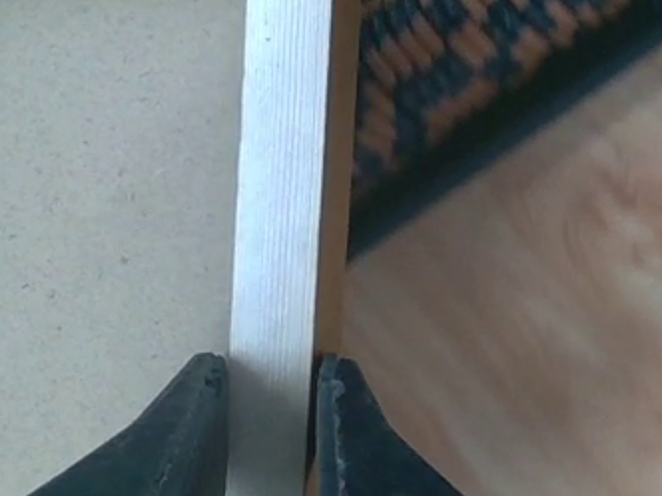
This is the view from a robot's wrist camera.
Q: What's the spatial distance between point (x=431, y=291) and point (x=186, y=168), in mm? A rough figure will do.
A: Approximately 100 millimetres.
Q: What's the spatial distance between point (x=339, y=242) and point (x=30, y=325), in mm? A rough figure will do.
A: Approximately 70 millimetres.
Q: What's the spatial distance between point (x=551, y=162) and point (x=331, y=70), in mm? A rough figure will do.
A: Approximately 108 millimetres.
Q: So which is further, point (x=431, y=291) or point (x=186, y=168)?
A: Point (x=431, y=291).
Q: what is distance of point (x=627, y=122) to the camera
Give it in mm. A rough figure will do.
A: Approximately 244 millimetres.
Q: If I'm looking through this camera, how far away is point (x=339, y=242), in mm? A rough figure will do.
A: Approximately 158 millimetres.
